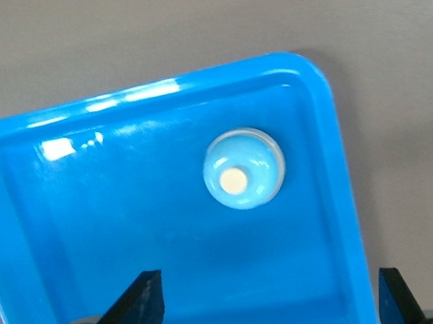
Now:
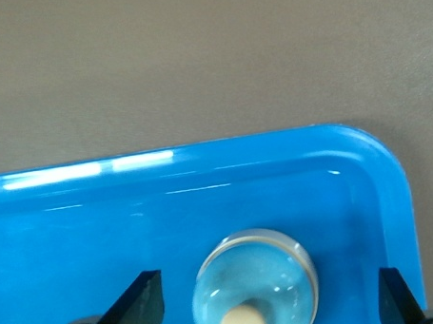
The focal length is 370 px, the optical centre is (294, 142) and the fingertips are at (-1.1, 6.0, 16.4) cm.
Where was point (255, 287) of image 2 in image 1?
[240, 159]
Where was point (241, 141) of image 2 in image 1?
[222, 67]
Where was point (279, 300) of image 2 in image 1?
[254, 167]
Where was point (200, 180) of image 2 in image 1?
[199, 98]
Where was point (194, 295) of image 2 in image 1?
[203, 167]
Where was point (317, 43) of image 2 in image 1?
out of view
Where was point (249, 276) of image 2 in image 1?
[236, 153]
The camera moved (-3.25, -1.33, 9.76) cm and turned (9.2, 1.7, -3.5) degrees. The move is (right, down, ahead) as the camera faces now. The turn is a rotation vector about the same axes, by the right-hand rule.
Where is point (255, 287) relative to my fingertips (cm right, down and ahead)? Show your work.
In image 1: (240, 159)
Lens distortion: small
Corrected for the turn = (240, 159) rotated by (-9.2, -1.7, 3.5) degrees = (225, 216)
Parallax in y = 216 - 287 = -71 px
Pixels from centre = 216 - 142 = 74 px
Depth = (focal length × move down - pixels from centre × move ahead) / parallax = (370 × (-1.33) - 74 × 9.76) / (-71) = (-492.1 - 722.24) / (-71) = -1214.34 / (-71) = 17.1 cm
Right of the camera = (x - centre x) × depth / focal length = (255 - 294) × 17.1 / 370 = -1.8 cm
Down from the camera = (y - centre y) × depth / focal length = (287 - 142) × 17.1 / 370 = 6.7 cm
From the fingertips = (right, down, depth) - fingertips = (-1.8, 6.7, 17.1) - (-1.1, 6.0, 16.4) = (-0.7, 0.7, 0.7) cm
If I closed now, would that point be between the fingertips? maybe
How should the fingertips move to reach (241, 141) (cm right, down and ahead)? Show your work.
In image 1: (222, 67)
Lens distortion: small
Corrected for the turn = (222, 67) rotated by (-9.2, -1.7, 3.5) degrees = (215, 123)
Parallax in x = 215 - 241 = -26 px
Pixels from centre = 215 - 294 = -79 px
Depth = (focal length × move right - pixels from centre × move ahead) / parallax = (370 × (-3.25) - (-79) × 9.76) / (-26) = (-1202.5 - (-771.04)) / (-26) = -431.46 / (-26) = 16.6 cm
Right of the camera = (x - centre x) × depth / focal length = (241 - 294) × 16.6 / 370 = -2.4 cm
Down from the camera = (y - centre y) × depth / focal length = (141 - 142) × 16.6 / 370 = 0.0 cm
From the fingertips = (right, down, depth) - fingertips = (-2.4, 0.0, 16.6) - (-1.1, 6.0, 16.4) = (-1.3, -6.0, 0.2) cm
If I closed now, would that point be between the fingertips? no
